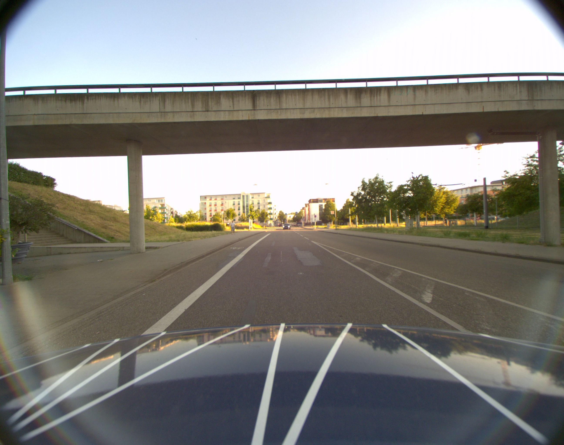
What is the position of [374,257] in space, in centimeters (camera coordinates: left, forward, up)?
(-408, 886, -147)

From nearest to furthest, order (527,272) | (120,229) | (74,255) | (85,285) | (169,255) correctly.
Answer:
(85,285) < (527,272) < (169,255) < (74,255) < (120,229)

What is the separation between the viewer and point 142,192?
1014 cm

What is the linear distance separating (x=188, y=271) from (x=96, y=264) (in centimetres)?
436

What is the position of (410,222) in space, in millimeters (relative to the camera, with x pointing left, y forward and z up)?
(-16077, 24972, 309)

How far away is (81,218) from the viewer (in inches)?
662

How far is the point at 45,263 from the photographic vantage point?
29.0ft

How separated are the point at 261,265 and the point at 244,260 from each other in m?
1.34

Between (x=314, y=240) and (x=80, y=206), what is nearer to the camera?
(x=314, y=240)

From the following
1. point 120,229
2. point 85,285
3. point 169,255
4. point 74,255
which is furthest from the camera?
point 120,229

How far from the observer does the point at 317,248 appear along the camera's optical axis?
39.5 feet

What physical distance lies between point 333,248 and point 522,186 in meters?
25.6

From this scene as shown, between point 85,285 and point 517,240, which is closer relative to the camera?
point 85,285

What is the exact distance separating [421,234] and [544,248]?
7738mm

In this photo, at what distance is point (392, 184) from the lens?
27939 mm

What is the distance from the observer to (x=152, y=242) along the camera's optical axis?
15872mm

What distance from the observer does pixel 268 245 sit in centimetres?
1380

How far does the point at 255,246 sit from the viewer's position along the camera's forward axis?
13739 millimetres

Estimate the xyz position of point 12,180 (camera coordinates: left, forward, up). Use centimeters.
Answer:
(2346, 1716, 388)

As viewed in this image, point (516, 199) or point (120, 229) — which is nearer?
point (120, 229)

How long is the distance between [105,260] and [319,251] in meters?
10.0

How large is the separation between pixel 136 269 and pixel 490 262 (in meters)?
13.0

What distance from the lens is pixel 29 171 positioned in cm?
1836
